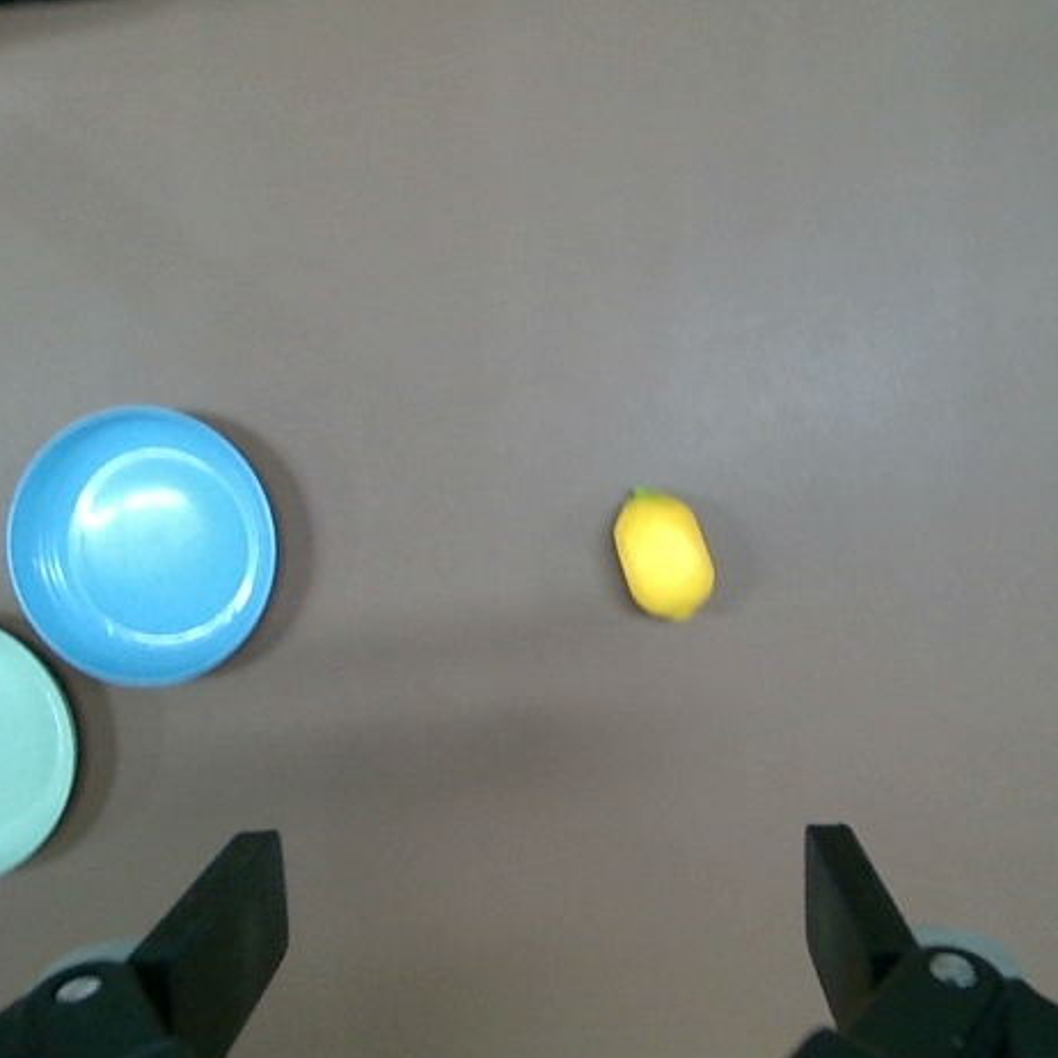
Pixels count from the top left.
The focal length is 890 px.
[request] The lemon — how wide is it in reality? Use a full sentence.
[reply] For the lemon, the width is 2.2 in.
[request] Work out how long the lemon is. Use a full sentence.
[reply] The length of the lemon is about 3.6 in.
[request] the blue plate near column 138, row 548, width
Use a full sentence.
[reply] Edge to edge, the blue plate near column 138, row 548 spans 7.6 in.
